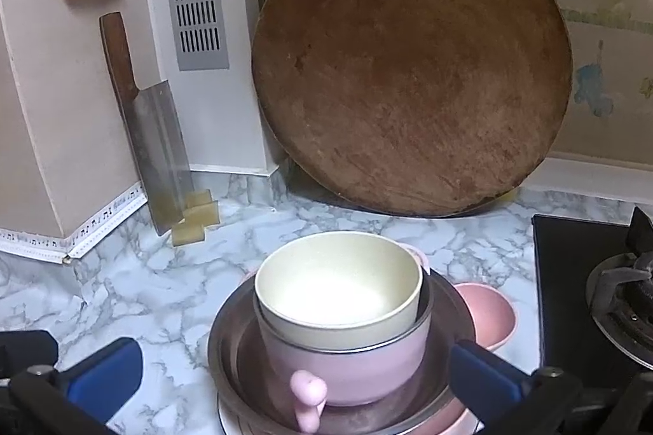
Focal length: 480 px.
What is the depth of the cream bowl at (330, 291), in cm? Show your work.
Actual span ≈ 10.9 cm
Opposite edges: (255, 290), (420, 290)
Span in the image = 420 - 255 = 165 px
Depth = focal length * actual span / span in the image = 480 * 10.9 / 165 = 31.7 cm
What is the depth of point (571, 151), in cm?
59.8
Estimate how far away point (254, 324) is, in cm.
35.1
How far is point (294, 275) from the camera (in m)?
0.346
